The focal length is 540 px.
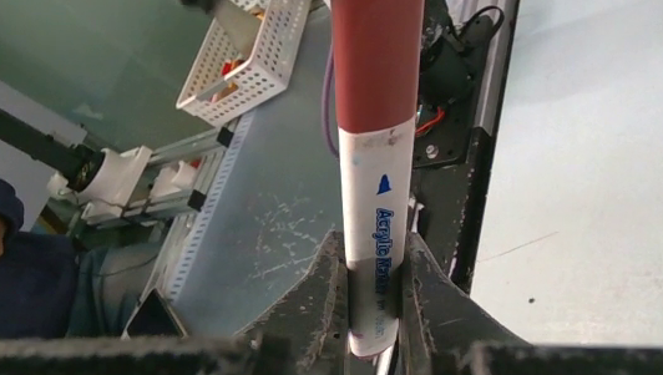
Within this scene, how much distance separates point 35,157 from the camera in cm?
110.3

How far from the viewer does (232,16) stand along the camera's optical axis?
2.943ft

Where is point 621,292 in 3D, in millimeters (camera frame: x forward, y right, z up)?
(362, 204, -74)

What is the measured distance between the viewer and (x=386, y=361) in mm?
476

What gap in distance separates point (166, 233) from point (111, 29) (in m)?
1.005

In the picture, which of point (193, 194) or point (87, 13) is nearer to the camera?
point (193, 194)

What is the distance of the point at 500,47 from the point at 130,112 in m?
1.734

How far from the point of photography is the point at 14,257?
99.1cm

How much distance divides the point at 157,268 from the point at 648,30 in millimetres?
757

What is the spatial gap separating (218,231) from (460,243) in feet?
1.400

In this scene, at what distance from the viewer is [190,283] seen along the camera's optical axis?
2.581 ft

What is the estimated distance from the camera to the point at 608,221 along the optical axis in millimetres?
393

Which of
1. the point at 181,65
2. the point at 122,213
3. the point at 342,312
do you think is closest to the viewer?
the point at 342,312

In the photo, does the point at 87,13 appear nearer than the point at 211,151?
No

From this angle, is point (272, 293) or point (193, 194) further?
point (193, 194)

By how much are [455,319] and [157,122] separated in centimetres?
209.4

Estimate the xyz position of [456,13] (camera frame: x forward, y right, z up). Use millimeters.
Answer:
(657, 158, 219)

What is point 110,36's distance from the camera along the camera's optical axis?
1.707m

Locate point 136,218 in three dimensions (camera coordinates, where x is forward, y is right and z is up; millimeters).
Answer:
(1023, -356, -57)

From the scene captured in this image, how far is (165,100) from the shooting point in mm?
1922

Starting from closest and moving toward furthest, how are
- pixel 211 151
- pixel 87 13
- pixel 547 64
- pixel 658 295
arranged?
pixel 658 295 < pixel 547 64 < pixel 211 151 < pixel 87 13

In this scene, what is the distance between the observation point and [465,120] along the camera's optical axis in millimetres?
547

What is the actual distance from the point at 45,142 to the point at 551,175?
39.13 inches
